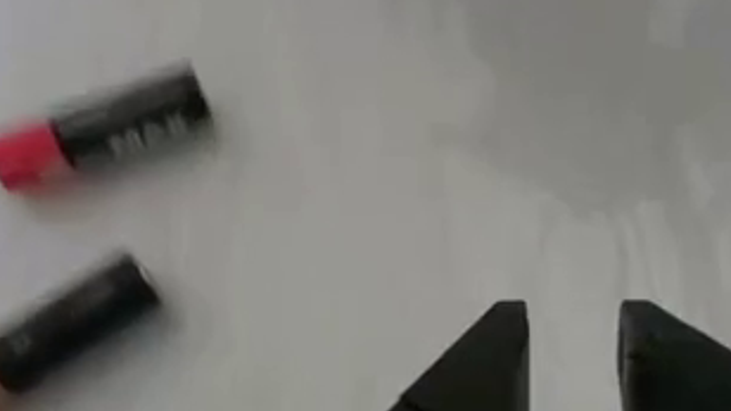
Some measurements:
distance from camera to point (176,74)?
about 19.5 cm
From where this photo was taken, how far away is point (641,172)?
about 18.0 cm
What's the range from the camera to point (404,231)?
about 18.1 cm
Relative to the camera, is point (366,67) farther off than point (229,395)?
yes
